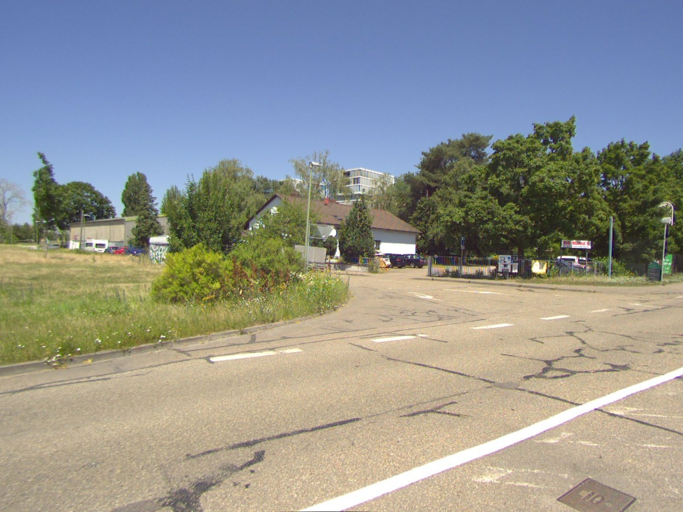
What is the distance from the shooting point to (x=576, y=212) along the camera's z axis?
28.9 m

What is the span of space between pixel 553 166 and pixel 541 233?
4.16 meters

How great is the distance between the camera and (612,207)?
3176 cm

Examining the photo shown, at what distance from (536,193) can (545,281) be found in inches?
280

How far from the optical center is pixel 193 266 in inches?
403

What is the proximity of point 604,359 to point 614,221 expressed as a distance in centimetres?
2712

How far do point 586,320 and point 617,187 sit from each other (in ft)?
83.3

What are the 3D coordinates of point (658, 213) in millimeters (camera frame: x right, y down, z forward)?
(21756, -2757, 29442)

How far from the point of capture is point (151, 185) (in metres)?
67.7

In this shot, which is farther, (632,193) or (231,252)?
(632,193)

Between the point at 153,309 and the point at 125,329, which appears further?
the point at 153,309

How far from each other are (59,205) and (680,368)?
3167 cm

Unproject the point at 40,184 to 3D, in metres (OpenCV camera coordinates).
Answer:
(-18.60, -4.24, 25.50)

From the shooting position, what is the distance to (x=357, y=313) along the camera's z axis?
10875 mm

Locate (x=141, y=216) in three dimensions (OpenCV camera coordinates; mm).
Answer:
(-32225, -6197, 66879)

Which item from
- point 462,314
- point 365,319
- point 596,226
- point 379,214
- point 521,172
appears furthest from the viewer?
point 379,214

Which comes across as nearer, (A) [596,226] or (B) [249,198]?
(A) [596,226]

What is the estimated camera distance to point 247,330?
8218mm

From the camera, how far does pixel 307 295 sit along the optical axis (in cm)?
1118

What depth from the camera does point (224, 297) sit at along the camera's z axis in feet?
34.6

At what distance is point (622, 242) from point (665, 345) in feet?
80.9

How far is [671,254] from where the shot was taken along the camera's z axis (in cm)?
3533

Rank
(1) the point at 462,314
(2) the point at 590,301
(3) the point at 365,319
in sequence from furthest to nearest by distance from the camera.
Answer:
(2) the point at 590,301 → (1) the point at 462,314 → (3) the point at 365,319
